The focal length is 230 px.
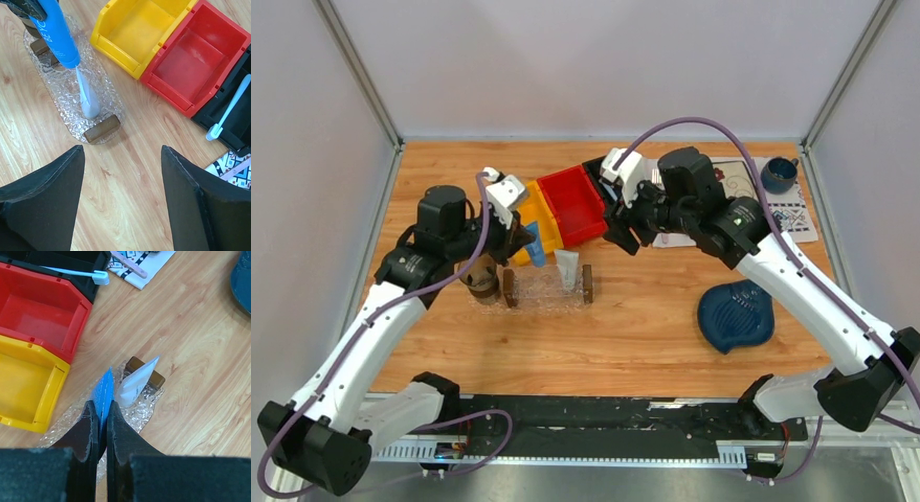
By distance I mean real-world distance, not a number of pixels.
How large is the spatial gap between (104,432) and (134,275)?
1.434ft

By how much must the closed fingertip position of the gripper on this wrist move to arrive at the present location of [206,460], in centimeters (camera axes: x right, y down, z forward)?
(2.7, -0.6, -11.4)

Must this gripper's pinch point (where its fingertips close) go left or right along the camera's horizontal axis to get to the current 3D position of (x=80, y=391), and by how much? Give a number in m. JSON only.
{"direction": "left", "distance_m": 0.065}

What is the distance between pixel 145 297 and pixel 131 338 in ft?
0.310

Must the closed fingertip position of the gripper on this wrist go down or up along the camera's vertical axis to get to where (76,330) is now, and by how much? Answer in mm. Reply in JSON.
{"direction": "up", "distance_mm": 98}

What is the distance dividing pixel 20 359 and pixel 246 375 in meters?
0.414

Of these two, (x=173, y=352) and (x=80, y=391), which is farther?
(x=173, y=352)

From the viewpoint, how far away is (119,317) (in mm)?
440

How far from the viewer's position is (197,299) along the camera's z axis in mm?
471

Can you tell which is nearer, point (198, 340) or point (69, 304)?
point (69, 304)

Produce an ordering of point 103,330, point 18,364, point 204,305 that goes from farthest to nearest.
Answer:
point 204,305 → point 103,330 → point 18,364

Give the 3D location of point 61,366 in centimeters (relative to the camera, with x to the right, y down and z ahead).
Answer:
(-10.5, -1.6, 35.8)

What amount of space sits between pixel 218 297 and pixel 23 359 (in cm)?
40.2

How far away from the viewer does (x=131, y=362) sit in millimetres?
330

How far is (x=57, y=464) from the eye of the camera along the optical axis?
0.032m

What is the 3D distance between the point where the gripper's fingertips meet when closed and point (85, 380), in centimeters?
25.8

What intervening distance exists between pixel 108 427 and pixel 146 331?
361mm

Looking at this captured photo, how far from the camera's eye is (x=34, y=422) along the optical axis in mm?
325

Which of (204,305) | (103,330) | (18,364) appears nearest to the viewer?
(18,364)

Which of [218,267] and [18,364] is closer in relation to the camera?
[18,364]

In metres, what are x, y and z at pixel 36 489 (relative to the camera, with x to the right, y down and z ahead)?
(-0.012, 0.015, 0.030)

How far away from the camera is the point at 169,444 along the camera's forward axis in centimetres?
38.6

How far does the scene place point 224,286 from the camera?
48.7 centimetres

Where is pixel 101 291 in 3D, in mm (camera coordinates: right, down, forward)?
(-49, -171, 452)

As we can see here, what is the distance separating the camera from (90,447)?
76mm

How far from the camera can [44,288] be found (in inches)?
15.05
